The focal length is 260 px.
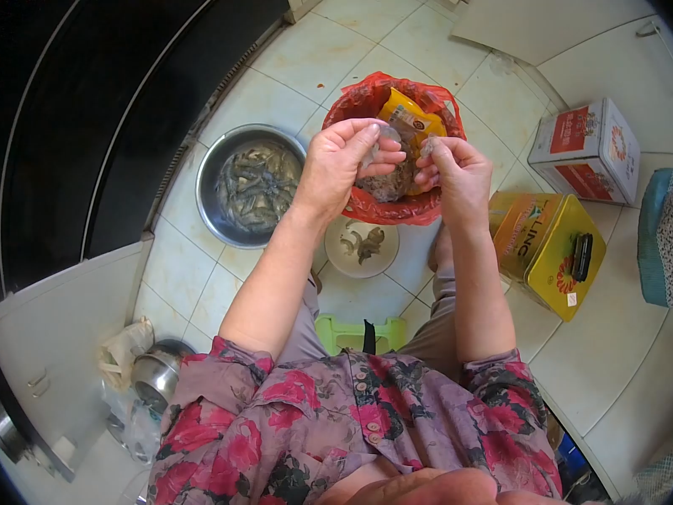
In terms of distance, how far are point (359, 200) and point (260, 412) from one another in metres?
0.370

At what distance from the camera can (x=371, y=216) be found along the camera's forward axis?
465 mm

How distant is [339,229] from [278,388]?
0.556 metres

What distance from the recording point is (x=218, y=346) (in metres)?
0.286

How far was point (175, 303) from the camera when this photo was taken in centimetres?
85.0

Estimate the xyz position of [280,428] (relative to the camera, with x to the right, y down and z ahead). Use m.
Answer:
(-0.058, 0.177, 0.214)

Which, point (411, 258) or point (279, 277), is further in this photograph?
point (411, 258)

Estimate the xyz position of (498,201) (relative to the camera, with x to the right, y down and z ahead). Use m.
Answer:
(0.480, -0.158, 0.655)

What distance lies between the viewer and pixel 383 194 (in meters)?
0.586

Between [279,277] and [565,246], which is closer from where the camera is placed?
[279,277]

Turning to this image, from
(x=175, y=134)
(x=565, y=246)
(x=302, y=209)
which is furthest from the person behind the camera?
(x=175, y=134)

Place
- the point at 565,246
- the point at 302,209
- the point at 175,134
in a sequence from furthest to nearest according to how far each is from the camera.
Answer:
the point at 175,134, the point at 565,246, the point at 302,209

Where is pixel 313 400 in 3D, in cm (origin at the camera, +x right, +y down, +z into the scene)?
(-2.7, 16.7, 25.9)

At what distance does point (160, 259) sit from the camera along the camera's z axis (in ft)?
2.659

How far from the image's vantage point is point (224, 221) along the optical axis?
71.8 cm

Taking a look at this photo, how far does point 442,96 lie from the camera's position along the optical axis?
482 millimetres

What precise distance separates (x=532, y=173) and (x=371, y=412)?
910mm

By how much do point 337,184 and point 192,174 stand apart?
71.6cm

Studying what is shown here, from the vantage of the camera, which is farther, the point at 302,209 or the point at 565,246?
the point at 565,246

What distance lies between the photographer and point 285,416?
9.11 inches

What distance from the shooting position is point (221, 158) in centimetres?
68.0

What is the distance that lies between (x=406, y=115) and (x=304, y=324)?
43.1 centimetres

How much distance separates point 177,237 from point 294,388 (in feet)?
2.543
